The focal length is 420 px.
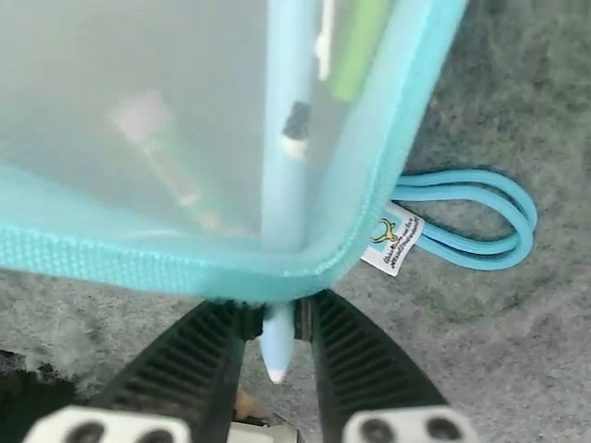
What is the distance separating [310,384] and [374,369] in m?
0.173

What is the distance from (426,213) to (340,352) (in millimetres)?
105

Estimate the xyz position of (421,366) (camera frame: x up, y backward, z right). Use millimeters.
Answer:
(-83, -240, 67)

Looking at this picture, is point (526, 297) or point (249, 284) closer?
point (249, 284)

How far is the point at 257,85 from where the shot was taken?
150 millimetres

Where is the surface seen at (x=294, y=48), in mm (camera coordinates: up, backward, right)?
(58, -140, -3)

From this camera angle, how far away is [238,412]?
270mm

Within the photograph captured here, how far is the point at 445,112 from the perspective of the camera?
16.1 centimetres

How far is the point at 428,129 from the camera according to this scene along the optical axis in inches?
6.50

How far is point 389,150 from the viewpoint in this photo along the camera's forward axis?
0.123 meters

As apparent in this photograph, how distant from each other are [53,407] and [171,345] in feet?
0.688

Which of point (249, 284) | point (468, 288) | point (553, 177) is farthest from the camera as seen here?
point (468, 288)

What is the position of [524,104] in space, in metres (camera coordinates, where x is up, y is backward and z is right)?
(0.044, -0.158, 0.084)

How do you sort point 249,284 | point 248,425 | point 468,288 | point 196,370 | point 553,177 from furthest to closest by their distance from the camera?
point 248,425, point 468,288, point 553,177, point 249,284, point 196,370

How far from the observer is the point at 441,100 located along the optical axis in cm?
15.9

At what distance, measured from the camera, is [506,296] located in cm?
20.9

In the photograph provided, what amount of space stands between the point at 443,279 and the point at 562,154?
0.075m

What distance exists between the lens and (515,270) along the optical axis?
0.655 feet

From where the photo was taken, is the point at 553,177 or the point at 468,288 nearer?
the point at 553,177

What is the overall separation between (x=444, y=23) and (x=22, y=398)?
0.291 meters

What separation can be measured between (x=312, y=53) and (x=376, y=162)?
4.8 centimetres

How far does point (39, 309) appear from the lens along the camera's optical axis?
22.9 centimetres

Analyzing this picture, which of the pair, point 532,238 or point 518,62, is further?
point 532,238
